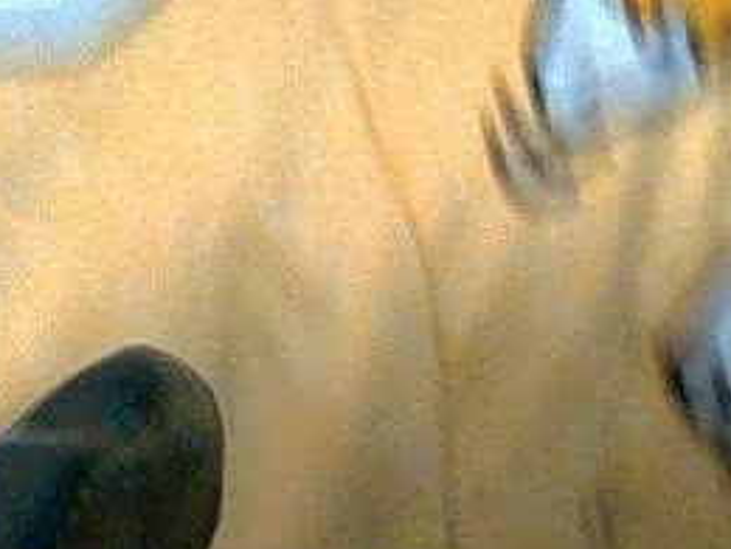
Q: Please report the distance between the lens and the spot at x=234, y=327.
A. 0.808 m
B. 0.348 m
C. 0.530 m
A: B
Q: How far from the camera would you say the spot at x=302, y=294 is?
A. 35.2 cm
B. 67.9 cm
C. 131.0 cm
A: A
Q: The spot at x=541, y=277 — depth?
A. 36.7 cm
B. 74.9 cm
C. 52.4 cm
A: A
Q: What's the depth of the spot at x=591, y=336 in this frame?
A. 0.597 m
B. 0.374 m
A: B
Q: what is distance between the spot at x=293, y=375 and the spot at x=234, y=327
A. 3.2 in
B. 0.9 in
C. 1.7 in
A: B
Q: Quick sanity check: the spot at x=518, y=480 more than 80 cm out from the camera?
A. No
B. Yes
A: A
